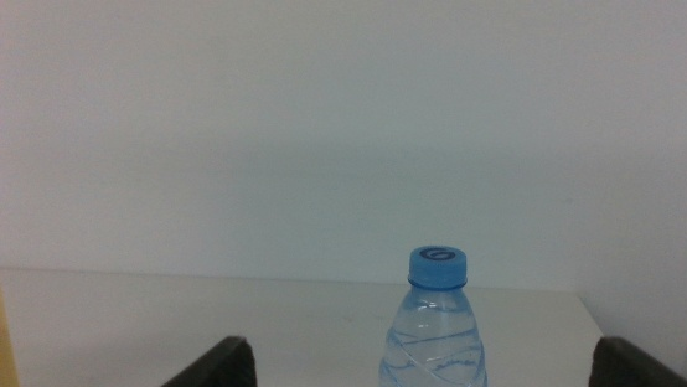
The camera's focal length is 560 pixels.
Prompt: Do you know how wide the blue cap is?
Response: 30 mm

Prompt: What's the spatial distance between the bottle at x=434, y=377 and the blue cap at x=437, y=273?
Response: 56 mm

